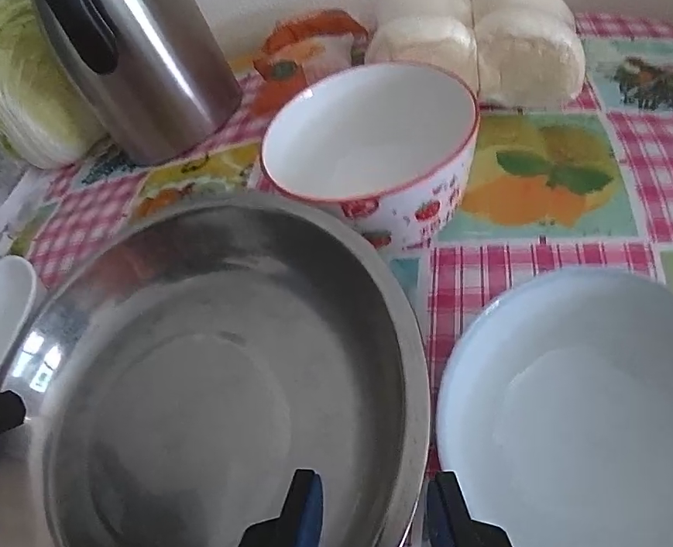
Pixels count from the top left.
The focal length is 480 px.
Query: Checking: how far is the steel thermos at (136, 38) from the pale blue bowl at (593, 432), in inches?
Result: 15.3 inches.
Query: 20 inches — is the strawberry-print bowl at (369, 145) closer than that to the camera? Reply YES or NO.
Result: YES.
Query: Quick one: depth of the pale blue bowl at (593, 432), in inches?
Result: 6.0 inches.
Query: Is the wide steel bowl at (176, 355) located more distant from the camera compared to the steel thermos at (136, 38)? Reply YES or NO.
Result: NO.
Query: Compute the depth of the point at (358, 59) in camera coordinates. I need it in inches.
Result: 14.5 inches.
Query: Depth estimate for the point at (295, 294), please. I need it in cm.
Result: 22.1 centimetres.
